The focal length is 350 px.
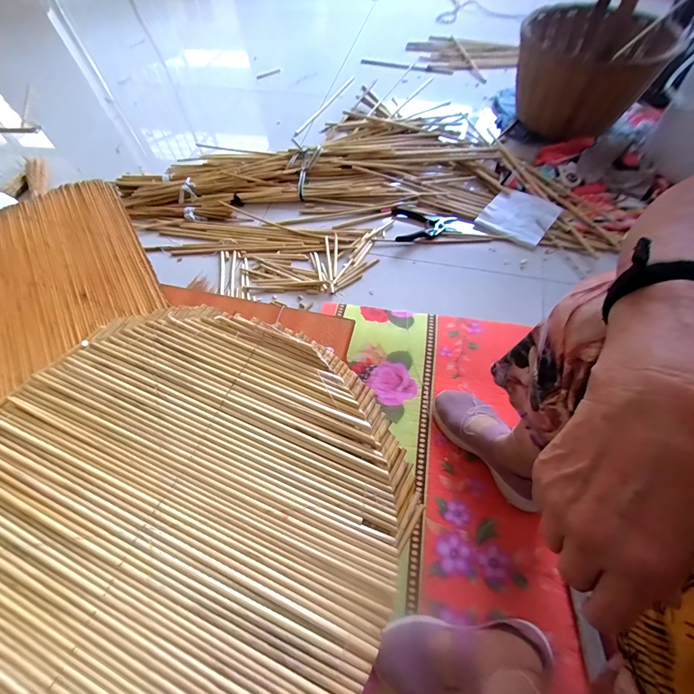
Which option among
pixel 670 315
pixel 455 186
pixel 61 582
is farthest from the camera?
pixel 455 186

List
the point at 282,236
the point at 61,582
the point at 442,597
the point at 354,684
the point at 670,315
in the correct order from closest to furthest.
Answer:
the point at 670,315, the point at 354,684, the point at 61,582, the point at 442,597, the point at 282,236

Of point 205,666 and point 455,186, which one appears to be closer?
point 205,666

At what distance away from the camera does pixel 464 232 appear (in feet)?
3.440

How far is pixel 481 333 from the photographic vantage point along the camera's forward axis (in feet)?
2.781

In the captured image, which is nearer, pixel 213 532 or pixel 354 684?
pixel 354 684

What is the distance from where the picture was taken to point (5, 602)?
38.6 cm

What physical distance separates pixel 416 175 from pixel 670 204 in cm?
100.7

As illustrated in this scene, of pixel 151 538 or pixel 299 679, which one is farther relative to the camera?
pixel 151 538

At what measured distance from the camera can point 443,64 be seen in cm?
169.8

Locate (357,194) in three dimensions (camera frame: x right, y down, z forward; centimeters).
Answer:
(3.2, -48.7, 111.8)

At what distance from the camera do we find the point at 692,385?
175mm

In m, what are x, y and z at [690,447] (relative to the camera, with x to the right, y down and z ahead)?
(0.168, 0.049, 0.171)

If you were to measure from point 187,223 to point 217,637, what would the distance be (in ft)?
3.346

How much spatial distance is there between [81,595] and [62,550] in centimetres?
5.8

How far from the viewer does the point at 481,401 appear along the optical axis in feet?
2.391

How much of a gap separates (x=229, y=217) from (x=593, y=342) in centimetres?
102.6

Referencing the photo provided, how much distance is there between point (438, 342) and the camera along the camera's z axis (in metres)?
0.822

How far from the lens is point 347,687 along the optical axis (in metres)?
0.356

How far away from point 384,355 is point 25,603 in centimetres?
65.8

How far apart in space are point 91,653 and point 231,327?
401 mm

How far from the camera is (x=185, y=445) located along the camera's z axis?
0.467 meters

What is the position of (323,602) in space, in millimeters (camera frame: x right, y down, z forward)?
(-26, 283, 389)
